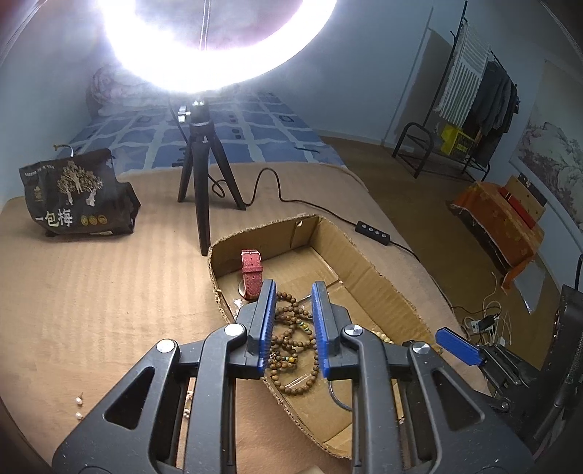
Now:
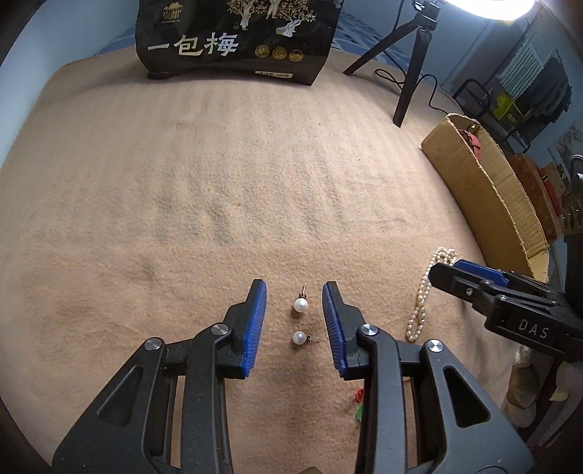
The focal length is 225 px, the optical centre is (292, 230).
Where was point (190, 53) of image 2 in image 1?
[53, 224]
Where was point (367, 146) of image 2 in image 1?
[142, 296]
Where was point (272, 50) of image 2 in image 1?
[88, 219]
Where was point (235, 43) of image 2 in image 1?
[70, 216]
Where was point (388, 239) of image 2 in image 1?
hidden
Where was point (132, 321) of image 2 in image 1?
out of view
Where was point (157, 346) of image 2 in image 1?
on the gripper
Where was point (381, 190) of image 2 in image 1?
[137, 338]
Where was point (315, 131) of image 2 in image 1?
[107, 290]
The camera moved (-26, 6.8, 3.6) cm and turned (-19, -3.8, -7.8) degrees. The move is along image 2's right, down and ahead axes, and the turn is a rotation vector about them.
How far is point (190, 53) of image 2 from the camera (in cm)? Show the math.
Match in image 1: (53, 224)
Lens distortion: too large to triangulate
Depth ≈ 17.8 cm
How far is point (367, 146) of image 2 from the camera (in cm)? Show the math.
Match in image 1: (142, 296)
Lens distortion: too large to triangulate
Depth ≈ 21.9 cm
